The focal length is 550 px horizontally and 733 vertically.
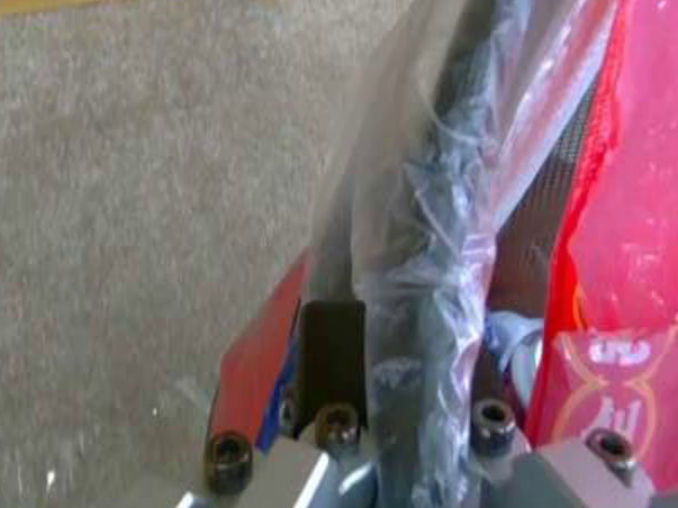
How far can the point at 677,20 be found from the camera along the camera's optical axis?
4.34 inches

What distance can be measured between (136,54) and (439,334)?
0.420 metres

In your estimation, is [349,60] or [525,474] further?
[349,60]

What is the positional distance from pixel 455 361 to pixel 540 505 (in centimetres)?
2.4

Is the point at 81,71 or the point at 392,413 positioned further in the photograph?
the point at 81,71

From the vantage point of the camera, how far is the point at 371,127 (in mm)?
128

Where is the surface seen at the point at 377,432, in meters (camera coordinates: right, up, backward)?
(0.007, -0.024, -0.099)

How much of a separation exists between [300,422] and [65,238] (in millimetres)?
352

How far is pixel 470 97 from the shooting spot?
0.112m

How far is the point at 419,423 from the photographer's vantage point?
9.6cm

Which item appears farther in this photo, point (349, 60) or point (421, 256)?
point (349, 60)

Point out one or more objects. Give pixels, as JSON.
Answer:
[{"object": "crinkled clear bag liner", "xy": [430, 224]}]

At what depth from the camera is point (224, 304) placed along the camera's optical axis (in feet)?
1.449

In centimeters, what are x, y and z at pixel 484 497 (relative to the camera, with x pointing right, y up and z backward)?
(2.5, -3.2, -9.4)

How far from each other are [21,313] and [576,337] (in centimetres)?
36.9

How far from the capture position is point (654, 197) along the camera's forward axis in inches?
4.48

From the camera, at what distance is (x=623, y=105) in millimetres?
114

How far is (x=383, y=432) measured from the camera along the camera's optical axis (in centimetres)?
9.8
